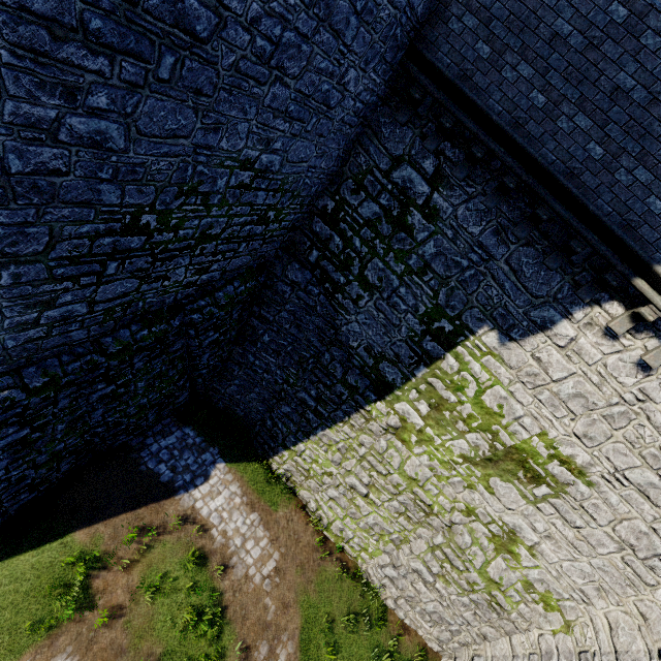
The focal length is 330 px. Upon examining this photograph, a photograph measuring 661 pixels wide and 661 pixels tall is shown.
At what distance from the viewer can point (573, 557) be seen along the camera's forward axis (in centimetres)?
981

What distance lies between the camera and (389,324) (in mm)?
10258

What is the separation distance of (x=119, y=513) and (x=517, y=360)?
12208mm

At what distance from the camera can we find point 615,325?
291 inches

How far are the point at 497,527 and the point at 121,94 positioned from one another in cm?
1396

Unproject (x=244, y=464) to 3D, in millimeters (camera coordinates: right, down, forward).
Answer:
(-3366, 5220, 12898)

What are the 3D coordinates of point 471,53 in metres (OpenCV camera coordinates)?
(2.91, -5.72, 6.82)

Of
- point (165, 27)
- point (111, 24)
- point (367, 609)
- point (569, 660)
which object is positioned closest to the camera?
point (111, 24)

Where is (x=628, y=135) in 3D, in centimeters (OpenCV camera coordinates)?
(551, -360, 611)

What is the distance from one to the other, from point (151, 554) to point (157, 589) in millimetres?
929

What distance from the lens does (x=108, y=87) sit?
12.7 ft

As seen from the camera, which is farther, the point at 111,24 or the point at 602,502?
the point at 602,502

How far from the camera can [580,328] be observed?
7.87 metres

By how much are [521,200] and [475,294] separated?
241cm

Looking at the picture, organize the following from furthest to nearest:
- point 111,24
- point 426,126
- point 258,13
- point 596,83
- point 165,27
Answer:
1. point 426,126
2. point 596,83
3. point 258,13
4. point 165,27
5. point 111,24

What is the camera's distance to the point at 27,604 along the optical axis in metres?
8.09

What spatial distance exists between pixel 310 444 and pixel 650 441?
32.2 ft

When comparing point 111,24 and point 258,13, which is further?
point 258,13

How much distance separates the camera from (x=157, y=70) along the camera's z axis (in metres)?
4.11

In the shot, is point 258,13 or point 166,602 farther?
point 166,602

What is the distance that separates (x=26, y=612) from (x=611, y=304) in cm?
1560

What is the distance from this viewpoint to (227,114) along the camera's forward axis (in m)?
5.35

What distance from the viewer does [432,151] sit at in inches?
315
